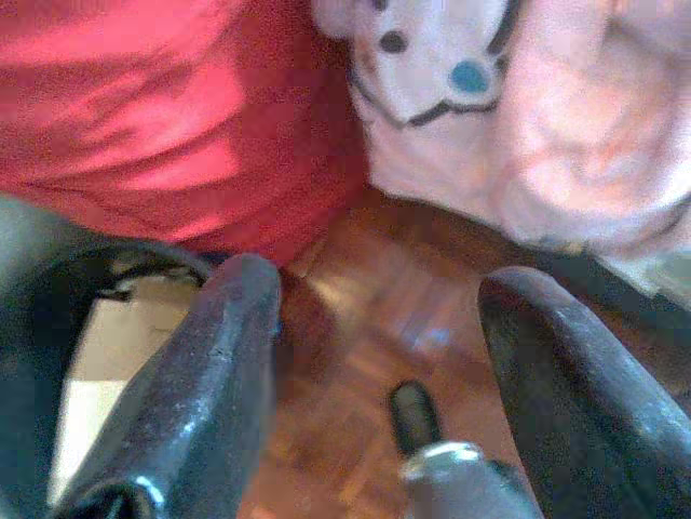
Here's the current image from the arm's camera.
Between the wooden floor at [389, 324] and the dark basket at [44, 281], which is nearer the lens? The dark basket.
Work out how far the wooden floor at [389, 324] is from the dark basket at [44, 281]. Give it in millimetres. 440 millimetres.
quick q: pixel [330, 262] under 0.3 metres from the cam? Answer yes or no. No.
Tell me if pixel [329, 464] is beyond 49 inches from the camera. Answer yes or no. No.
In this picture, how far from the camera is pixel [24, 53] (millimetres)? 173 millimetres.
